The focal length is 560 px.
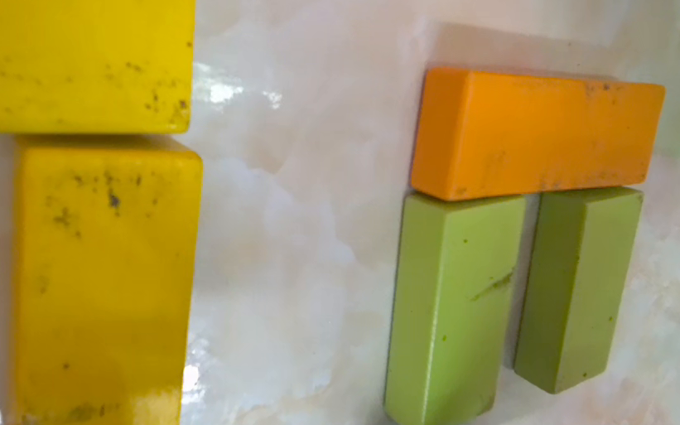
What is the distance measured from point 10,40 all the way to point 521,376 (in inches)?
7.05

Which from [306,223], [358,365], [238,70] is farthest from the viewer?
[358,365]

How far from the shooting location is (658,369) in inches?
10.69

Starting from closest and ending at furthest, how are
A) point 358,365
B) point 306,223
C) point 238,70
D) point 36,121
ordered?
point 36,121
point 238,70
point 306,223
point 358,365

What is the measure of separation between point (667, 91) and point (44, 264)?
0.209 m

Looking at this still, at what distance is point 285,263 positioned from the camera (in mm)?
129

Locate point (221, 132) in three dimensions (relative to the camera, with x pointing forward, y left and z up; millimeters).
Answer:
(110, 24, 15)

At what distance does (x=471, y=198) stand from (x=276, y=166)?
52 mm

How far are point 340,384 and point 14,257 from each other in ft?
0.304

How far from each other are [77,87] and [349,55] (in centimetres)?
6.4

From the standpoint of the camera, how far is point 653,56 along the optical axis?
19.9 cm

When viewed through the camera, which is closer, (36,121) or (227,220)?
(36,121)

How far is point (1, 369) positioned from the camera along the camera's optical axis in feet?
0.311

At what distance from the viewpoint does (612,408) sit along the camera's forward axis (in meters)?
0.254

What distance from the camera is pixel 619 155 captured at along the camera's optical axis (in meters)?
0.174

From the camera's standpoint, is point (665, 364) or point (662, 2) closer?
point (662, 2)

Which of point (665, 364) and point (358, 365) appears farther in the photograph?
point (665, 364)

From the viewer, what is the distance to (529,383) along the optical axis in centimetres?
21.0

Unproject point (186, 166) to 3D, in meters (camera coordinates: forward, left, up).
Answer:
(0.091, 0.026, 0.007)

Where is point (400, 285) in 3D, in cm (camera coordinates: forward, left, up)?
(15.1, -1.5, -1.8)

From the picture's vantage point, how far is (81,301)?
8.6cm

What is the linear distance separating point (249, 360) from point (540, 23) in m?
0.114

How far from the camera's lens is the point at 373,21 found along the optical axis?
0.411ft
